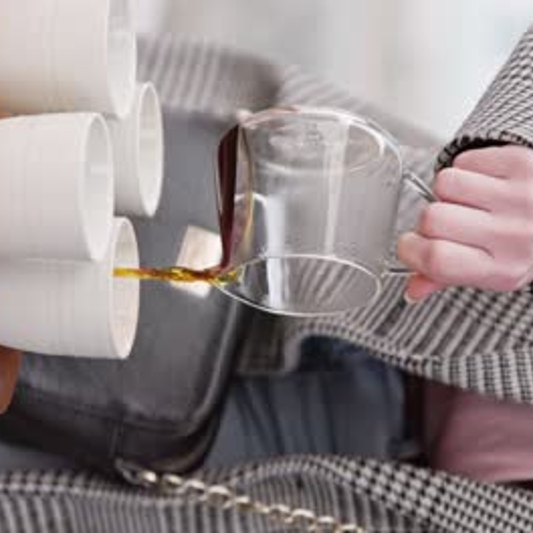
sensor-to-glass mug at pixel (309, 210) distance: 81 centimeters.
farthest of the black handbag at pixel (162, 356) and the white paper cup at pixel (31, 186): The black handbag.
